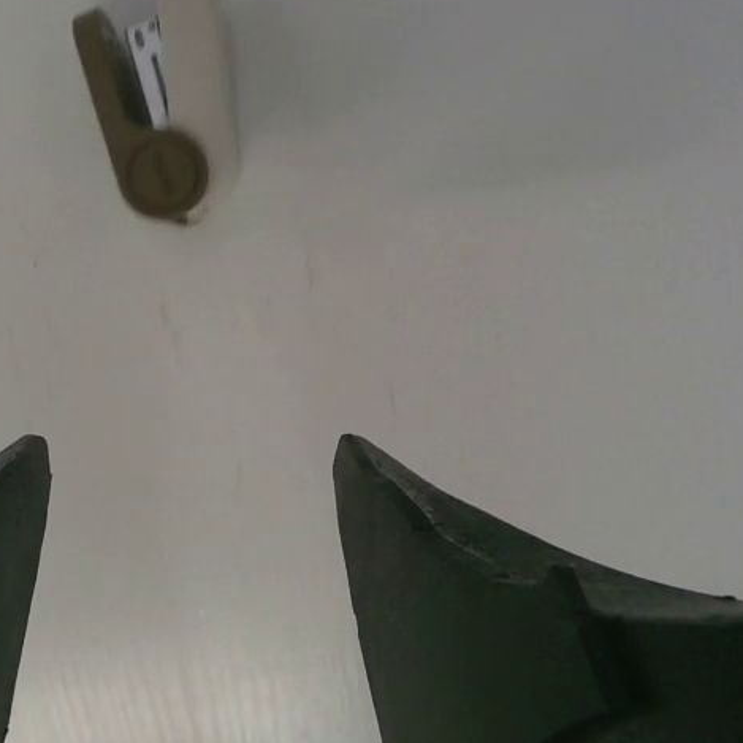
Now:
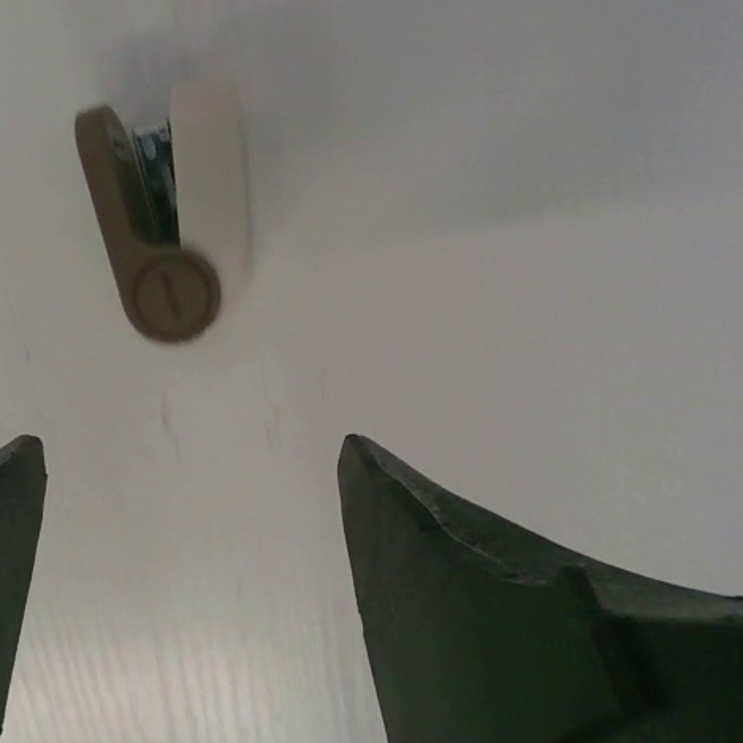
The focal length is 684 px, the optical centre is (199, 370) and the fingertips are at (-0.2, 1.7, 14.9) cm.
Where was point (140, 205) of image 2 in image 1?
[133, 94]
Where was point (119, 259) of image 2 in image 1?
[114, 140]
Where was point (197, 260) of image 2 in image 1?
[186, 141]
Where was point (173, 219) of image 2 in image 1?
[164, 104]
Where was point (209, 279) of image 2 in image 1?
[198, 159]
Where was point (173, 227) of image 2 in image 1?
[164, 111]
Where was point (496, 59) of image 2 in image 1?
out of view
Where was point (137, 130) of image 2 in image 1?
[128, 28]
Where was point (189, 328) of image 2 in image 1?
[179, 203]
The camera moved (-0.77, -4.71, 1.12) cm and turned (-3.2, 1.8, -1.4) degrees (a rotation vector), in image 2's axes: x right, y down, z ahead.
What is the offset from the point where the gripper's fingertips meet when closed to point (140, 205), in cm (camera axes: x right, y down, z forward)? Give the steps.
Match in image 1: (133, 94)
Lens distortion: small
Without the rotation = (133, 94) rotated by (3.2, -1.8, 1.4) degrees = (117, 46)
Disparity in y = 46 − 205 = -159 px
Pixels from centre = 46 − 370 = -324 px
Depth = (focal length × move down − pixels from centre × move ahead) / disparity = (684 × (-4.71) − (-324) × 1.12) / (-159) = (-3221.64 − (-362.88)) / (-159) = -2858.76 / (-159) = 18.0 cm
Right of the camera = (x − centre x) × depth / focal length = (140 − 199) × 18.0 / 684 = -1.6 cm
Down from the camera = (y − centre y) × depth / focal length = (205 − 370) × 18.0 / 684 = -4.3 cm
Offset = (right, down, depth) − fingertips = (-1.6, -4.3, 18.0) − (-0.2, 1.7, 14.9) = (-1.4, -6.0, 3.1) cm
Between the fingers? no
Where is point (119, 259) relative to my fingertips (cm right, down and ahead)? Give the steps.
Match in image 1: (114, 140)
Lens distortion: small
Without the rotation = (114, 140) rotated by (3.2, -1.8, 1.4) degrees = (96, 93)
Disparity in y = 93 − 259 = -166 px
Pixels from centre = 93 − 370 = -277 px
Depth = (focal length × move down − pixels from centre × move ahead) / disparity = (684 × (-4.71) − (-277) × 1.12) / (-166) = (-3221.64 − (-310.24)) / (-166) = -2911.4 / (-166) = 17.5 cm
Right of the camera = (x − centre x) × depth / focal length = (119 − 199) × 17.5 / 684 = -2.0 cm
Down from the camera = (y − centre y) × depth / focal length = (259 − 370) × 17.5 / 684 = -2.8 cm
Offset = (right, down, depth) − fingertips = (-2.0, -2.8, 17.5) − (-0.2, 1.7, 14.9) = (-1.8, -4.5, 2.6) cm
Between the fingers? no
